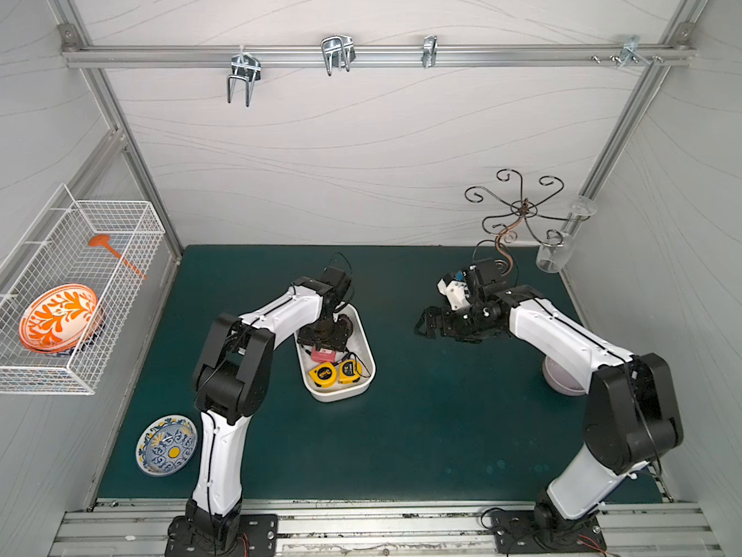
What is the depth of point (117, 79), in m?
0.871
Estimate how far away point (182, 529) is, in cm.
74.8
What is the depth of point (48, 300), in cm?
63.7
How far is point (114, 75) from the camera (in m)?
0.867
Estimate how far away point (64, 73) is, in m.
0.790
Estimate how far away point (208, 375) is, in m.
0.560
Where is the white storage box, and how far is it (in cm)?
(358, 345), 100.7 cm
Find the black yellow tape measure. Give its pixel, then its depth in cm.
(350, 370), 94.3 cm
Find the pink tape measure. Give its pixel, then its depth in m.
(319, 354), 0.974 m
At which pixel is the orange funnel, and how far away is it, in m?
(97, 240), 0.793 m
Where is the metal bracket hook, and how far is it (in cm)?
(631, 53), 78.4 cm
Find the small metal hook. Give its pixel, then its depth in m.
(428, 59), 0.796 m
